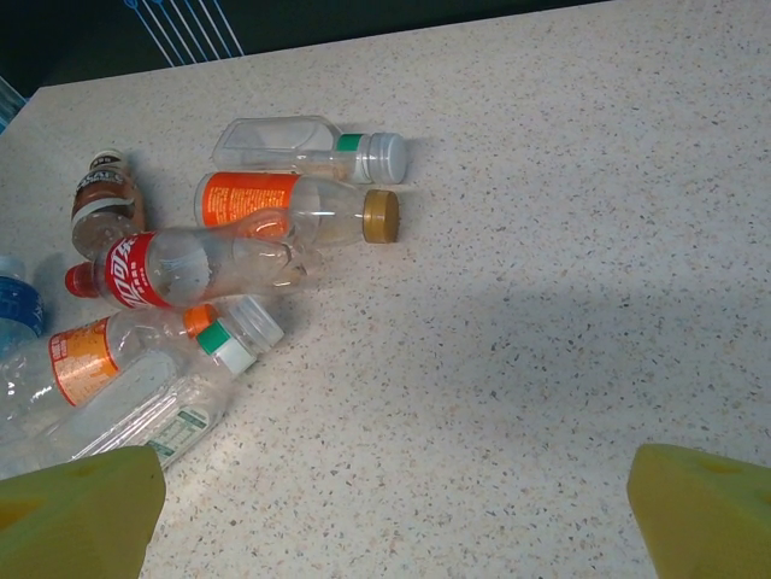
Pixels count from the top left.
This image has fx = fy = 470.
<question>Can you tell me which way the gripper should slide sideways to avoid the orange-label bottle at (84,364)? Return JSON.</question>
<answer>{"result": "right"}</answer>
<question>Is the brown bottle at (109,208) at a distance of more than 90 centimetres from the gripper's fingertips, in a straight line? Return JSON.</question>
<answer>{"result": false}</answer>
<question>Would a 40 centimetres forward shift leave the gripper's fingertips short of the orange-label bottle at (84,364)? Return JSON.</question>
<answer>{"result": false}</answer>
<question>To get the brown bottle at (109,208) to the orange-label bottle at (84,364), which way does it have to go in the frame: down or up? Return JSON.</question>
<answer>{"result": "down"}</answer>
